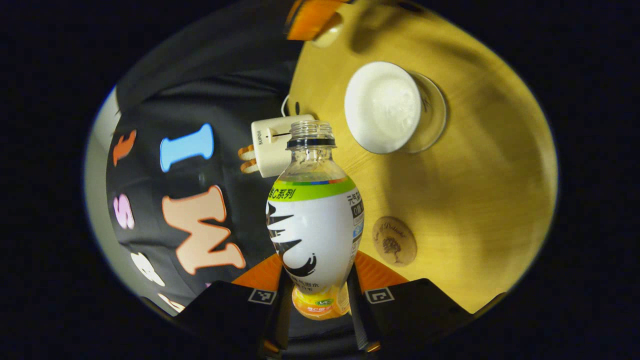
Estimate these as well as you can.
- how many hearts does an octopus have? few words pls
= Three hearts
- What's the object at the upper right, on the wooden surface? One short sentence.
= It's a white cup.
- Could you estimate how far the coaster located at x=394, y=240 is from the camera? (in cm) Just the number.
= 25.9
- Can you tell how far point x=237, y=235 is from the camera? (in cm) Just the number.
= 58.7
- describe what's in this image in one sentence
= A fisheye wrist-camera view of a gripper at an open plastic bottle, with a white cup and a round wooden disc on a wooden surface to the right and colorful letters on black fabric to the left.
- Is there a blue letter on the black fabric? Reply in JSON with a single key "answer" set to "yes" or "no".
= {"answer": "yes"}
